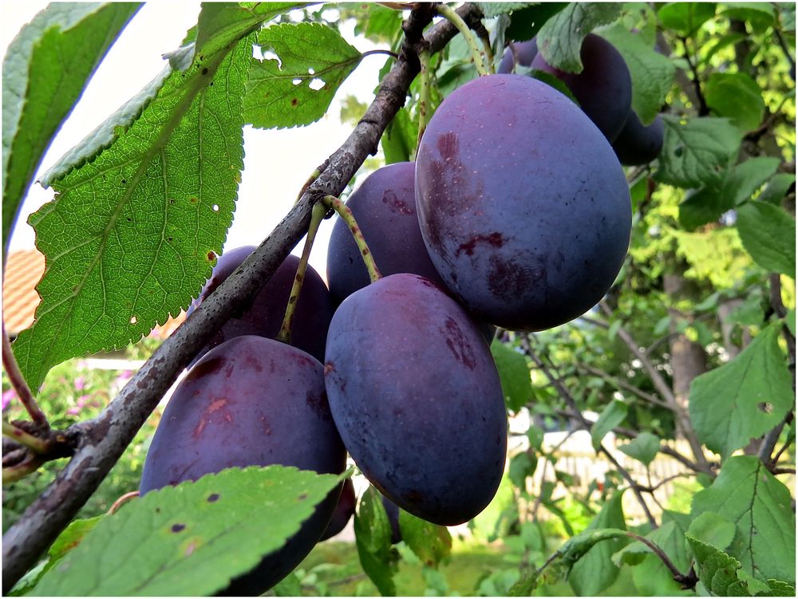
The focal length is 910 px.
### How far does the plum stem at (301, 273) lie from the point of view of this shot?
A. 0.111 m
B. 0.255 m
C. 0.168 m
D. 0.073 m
C. 0.168 m

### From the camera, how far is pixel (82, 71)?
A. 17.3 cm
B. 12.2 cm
B. 12.2 cm

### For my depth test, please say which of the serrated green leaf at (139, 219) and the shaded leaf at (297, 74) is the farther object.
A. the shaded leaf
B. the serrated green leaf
A. the shaded leaf

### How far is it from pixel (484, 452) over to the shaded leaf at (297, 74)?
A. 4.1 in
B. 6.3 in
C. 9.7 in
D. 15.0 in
A. 4.1 in

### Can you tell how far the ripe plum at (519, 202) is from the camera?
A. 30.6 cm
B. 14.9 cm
B. 14.9 cm

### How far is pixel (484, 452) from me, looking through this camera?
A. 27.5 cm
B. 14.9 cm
B. 14.9 cm

